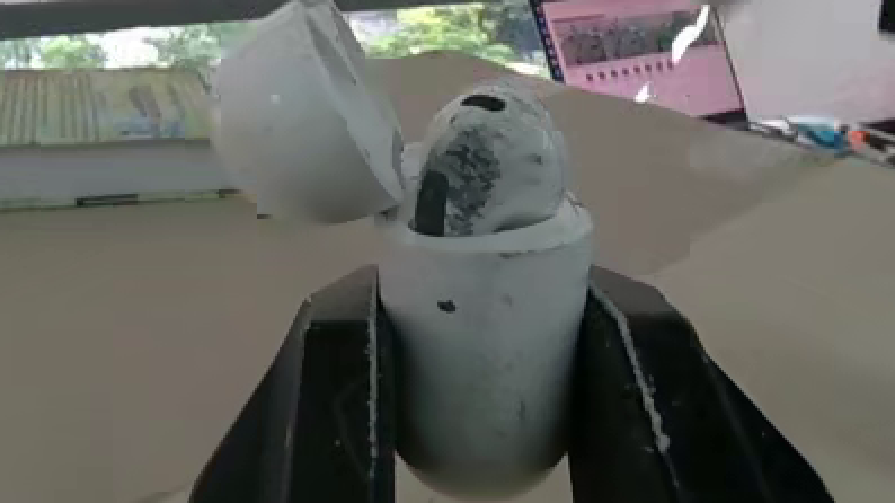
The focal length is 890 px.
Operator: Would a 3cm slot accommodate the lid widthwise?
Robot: Yes.
